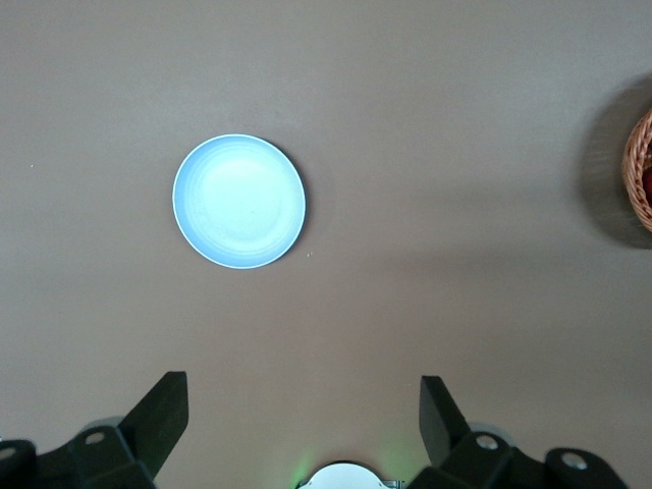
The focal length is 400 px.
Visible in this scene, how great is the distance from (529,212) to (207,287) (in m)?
0.51

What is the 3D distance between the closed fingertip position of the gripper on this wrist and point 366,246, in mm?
454

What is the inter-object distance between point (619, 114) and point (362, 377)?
1.787 ft

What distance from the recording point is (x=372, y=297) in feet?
2.06

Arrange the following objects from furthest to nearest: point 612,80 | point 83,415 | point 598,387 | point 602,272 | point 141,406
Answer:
point 83,415 → point 598,387 → point 602,272 → point 612,80 → point 141,406

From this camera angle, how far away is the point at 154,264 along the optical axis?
0.64m

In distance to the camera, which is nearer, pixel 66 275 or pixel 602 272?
pixel 602 272

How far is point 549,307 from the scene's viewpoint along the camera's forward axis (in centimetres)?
61.2

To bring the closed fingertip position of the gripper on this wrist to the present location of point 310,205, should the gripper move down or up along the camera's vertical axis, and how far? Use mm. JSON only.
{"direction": "up", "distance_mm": 128}

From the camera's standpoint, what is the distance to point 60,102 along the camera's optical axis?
58.7 centimetres

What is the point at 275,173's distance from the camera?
58.4 centimetres

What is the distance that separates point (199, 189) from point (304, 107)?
7.86 inches

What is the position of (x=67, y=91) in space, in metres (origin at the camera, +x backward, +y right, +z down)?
(-0.582, -0.389, -0.235)

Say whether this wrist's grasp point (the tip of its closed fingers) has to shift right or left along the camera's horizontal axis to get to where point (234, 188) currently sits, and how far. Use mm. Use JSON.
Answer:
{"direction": "left", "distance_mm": 132}

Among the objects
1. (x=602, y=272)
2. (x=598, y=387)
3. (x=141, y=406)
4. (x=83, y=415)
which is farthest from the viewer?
(x=83, y=415)

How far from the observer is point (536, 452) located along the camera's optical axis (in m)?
0.67

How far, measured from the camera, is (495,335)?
2.063 ft

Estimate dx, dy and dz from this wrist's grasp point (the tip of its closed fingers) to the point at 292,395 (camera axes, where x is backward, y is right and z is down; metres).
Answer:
(-0.514, -0.052, 0.191)

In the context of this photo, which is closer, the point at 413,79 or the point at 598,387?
the point at 413,79

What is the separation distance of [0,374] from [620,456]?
1093mm

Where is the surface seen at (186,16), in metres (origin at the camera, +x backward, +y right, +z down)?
(-0.548, -0.199, -0.325)

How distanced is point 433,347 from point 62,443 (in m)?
0.70

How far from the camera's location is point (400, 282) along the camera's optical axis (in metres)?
0.62

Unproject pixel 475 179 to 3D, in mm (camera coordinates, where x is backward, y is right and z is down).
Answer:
(-575, 213, -101)

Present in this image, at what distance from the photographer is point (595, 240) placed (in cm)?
58.5

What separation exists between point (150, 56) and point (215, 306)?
0.39 metres

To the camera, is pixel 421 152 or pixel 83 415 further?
pixel 83 415
